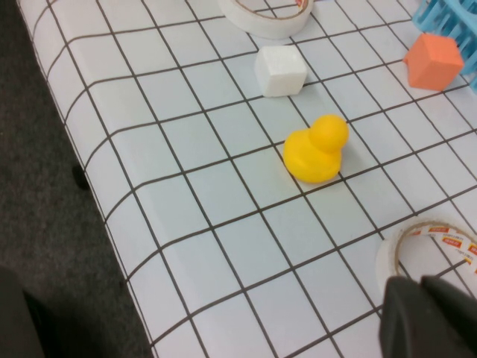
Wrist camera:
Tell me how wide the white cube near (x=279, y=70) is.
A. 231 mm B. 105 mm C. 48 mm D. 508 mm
C
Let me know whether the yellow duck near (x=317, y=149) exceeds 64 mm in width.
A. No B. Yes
A
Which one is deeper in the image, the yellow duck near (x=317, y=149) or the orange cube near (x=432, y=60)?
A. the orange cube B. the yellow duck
A
